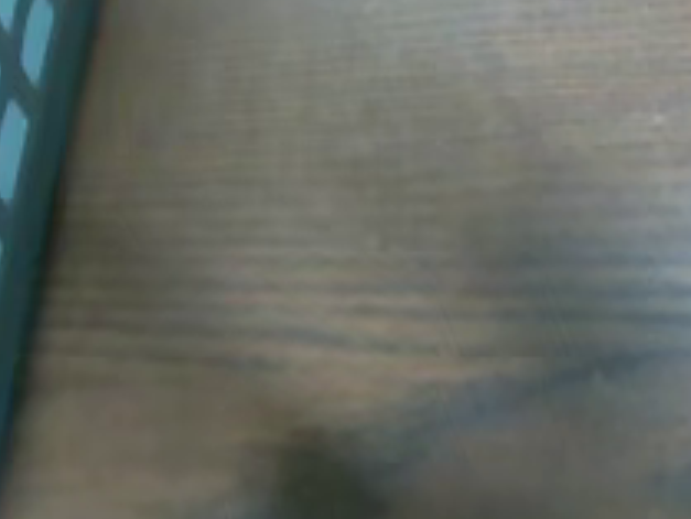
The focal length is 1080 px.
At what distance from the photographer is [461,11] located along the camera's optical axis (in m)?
0.316

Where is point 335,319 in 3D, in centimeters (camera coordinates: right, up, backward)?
(-0.3, -1.5, -27.8)

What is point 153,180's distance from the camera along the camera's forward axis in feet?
0.999

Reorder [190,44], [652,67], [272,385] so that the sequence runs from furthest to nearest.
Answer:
[190,44]
[652,67]
[272,385]

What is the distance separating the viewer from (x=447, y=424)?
0.860 feet

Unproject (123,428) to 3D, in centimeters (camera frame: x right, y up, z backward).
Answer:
(-5.7, -4.3, -27.3)

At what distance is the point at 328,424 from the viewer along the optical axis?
0.873 ft

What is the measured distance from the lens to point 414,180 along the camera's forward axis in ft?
0.960

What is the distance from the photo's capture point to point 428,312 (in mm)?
275

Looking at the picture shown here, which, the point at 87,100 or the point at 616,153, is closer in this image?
the point at 616,153

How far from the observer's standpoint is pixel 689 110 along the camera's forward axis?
0.291 m

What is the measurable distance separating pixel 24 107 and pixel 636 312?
0.158m

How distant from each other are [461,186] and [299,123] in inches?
1.98

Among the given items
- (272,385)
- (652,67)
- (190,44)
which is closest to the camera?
(272,385)

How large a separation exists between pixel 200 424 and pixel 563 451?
0.288 feet

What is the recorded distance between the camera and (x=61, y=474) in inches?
10.61

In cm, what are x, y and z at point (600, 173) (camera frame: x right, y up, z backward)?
(6.5, 2.3, -28.6)

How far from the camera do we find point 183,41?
0.326m

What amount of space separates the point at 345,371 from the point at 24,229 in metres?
0.090

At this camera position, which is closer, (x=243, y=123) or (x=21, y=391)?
(x=21, y=391)

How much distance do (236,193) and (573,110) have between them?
0.094 m

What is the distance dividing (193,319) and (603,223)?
0.355 feet
